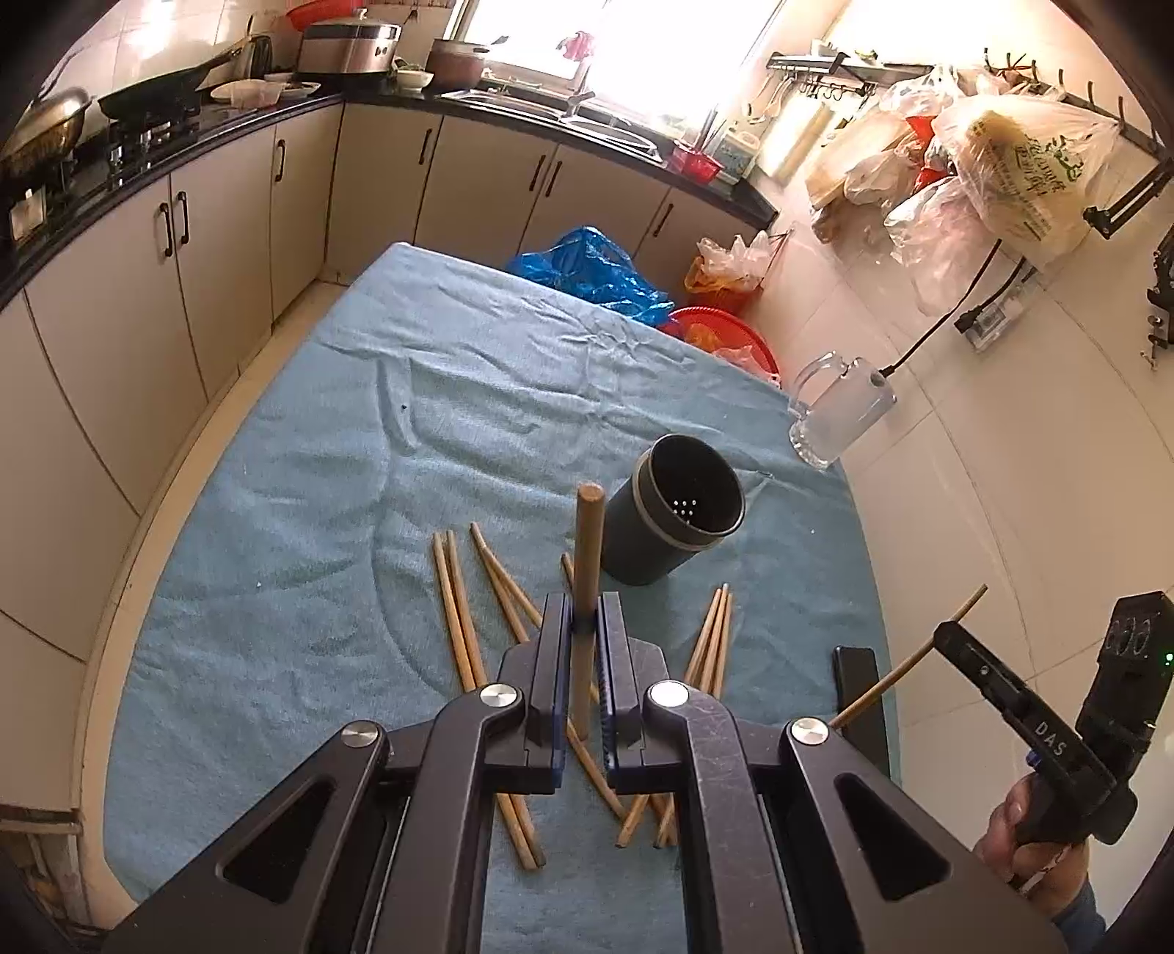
**Could you tell me the width of the black cylindrical holder at x=690, y=498? I need it in inches. No need to be exact.**
3 inches

**What's the length of the vector from the chopstick at x=462, y=637 to the blue cloth at x=454, y=392? I need it in inches. No need to be exact.**
9 inches

**Tell me the actual length of the black cylindrical holder at x=690, y=498. I need it in inches. No need to be exact.**
5 inches

**Which has the larger distance to the camera, the black cylindrical holder at x=690, y=498 or the chopstick at x=462, y=637?**
The black cylindrical holder

